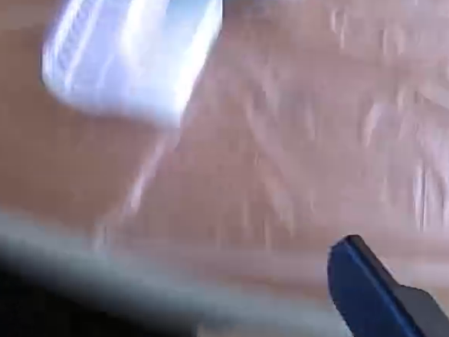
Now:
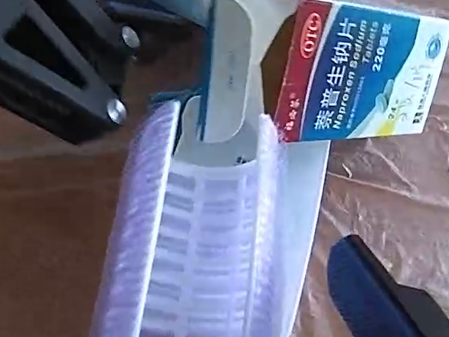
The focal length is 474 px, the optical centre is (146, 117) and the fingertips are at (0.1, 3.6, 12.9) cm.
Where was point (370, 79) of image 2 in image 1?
out of view
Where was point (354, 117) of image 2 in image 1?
out of view
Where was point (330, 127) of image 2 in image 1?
out of view
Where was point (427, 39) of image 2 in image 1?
out of view
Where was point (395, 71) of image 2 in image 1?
out of view
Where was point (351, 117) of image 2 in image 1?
out of view
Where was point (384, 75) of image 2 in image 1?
out of view
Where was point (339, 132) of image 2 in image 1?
out of view
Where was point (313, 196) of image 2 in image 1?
[205, 18]
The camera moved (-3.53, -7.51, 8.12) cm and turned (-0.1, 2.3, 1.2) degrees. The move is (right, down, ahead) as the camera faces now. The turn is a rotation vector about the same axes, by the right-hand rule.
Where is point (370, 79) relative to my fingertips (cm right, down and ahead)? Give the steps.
Same point in image 1: out of view, so can't triangulate
Depth ≈ 13.5 cm
Right of the camera ≈ 6.9 cm
Down from the camera ≈ -1.2 cm
Offset = (right, down, depth) − fingertips = (6.9, -1.2, 13.5) − (0.1, 3.6, 12.9) = (6.8, -4.8, 0.6) cm
Would closing now pinch that exact spot? no
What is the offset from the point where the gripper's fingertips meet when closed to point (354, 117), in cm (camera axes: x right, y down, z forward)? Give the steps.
Same point in image 1: out of view, so can't triangulate
Depth ≈ 14.0 cm
Right of the camera ≈ 6.6 cm
Down from the camera ≈ 0.0 cm
Offset = (right, down, depth) − fingertips = (6.6, 0.0, 14.0) − (0.1, 3.6, 12.9) = (6.5, -3.6, 1.1) cm
Would closing now pinch that exact spot? no
